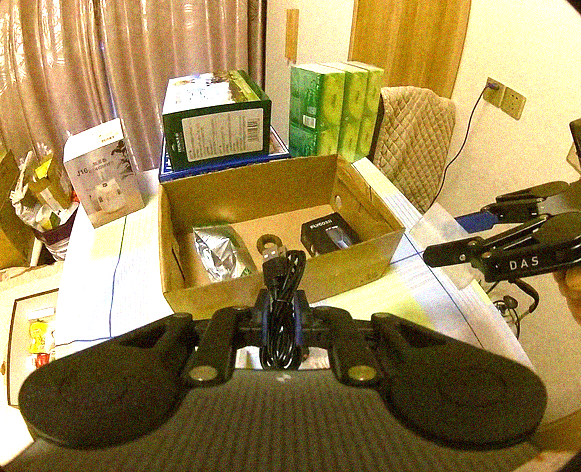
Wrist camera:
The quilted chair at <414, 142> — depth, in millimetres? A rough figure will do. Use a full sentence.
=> Measured from the camera, the quilted chair at <414, 142> is 826 millimeters away.
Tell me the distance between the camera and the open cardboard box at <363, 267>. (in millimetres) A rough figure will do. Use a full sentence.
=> The depth of the open cardboard box at <363, 267> is 391 millimeters.
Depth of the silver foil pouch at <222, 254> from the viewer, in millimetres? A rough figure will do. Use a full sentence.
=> In camera coordinates, the silver foil pouch at <222, 254> has a depth of 427 millimeters.
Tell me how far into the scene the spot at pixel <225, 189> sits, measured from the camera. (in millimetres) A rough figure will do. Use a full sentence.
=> Relative to the camera, the spot at pixel <225, 189> sits at a depth of 460 millimeters.
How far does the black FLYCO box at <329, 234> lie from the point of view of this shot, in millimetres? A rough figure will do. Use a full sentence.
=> Relative to the camera, the black FLYCO box at <329, 234> sits at a depth of 461 millimeters.
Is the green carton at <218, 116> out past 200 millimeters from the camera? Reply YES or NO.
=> YES
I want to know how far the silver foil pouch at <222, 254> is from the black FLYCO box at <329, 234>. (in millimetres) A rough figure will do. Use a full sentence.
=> Between the silver foil pouch at <222, 254> and the black FLYCO box at <329, 234>, the distance is 183 millimeters.
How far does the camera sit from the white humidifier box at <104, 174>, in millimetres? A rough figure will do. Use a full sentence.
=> From the look of it, the white humidifier box at <104, 174> is 439 millimeters from the camera.
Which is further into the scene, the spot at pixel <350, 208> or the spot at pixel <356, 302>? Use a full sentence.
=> Between the spot at pixel <350, 208> and the spot at pixel <356, 302>, the more distant from the lens is the spot at pixel <350, 208>.
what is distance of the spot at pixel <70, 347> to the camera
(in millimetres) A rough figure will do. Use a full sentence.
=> Relative to the camera, the spot at pixel <70, 347> sits at a depth of 312 millimeters.
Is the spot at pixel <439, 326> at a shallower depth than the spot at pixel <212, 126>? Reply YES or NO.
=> YES
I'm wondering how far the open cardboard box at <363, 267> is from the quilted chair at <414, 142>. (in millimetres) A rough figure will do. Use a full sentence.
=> The segment joining the quilted chair at <414, 142> and the open cardboard box at <363, 267> has a length of 656 millimeters.
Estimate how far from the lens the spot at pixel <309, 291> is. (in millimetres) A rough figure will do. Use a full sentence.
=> From where the picture was taken, the spot at pixel <309, 291> is about 382 millimeters away.
